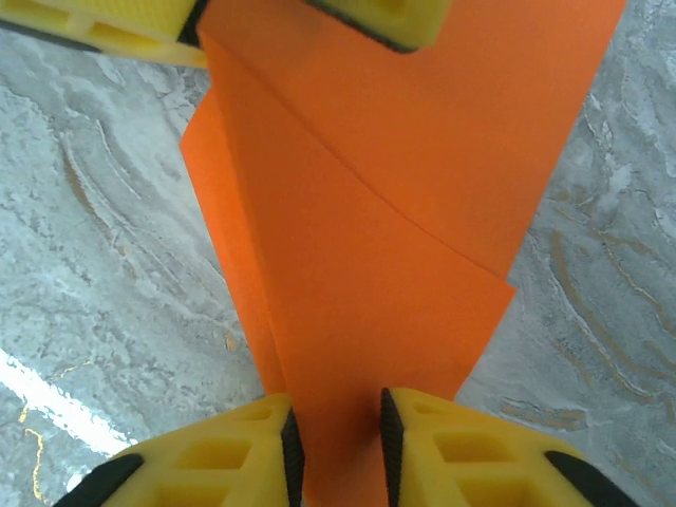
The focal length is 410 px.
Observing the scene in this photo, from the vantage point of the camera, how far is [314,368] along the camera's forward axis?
0.324 ft

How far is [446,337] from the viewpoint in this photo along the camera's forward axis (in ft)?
0.356

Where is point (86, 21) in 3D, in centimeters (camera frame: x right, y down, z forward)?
(-4.0, -3.7, 6.5)

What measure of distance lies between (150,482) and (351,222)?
6.9 centimetres

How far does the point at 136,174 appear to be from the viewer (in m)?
0.108

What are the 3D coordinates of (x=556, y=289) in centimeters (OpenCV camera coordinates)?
(6.0, 1.0, 11.4)

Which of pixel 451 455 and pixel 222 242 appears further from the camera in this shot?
pixel 222 242

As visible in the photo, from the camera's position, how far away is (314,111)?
0.351ft

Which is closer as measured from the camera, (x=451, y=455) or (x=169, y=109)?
(x=451, y=455)

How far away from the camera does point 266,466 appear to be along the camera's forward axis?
6.1cm

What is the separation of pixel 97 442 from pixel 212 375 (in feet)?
0.103

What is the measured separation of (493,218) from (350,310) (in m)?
0.048

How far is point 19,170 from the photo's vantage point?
106 mm

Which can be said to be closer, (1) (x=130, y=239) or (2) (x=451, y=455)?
(2) (x=451, y=455)

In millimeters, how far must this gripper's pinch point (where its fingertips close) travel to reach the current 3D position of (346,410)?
8

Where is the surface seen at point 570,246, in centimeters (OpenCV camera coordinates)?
(6.5, -0.2, 11.6)

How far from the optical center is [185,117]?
111 mm

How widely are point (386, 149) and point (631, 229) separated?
0.247ft

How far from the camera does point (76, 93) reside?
0.109 metres

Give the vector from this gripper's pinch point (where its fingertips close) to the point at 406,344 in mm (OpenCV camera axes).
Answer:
(16, -12, 13)

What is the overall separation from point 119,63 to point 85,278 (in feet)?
0.192

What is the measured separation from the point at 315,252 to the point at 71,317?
63 mm

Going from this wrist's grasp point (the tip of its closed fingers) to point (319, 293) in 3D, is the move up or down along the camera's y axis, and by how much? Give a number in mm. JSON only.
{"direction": "up", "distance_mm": 26}

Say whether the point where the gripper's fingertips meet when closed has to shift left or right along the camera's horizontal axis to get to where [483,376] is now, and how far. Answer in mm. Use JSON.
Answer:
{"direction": "right", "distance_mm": 37}

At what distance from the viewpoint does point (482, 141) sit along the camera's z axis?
0.114m
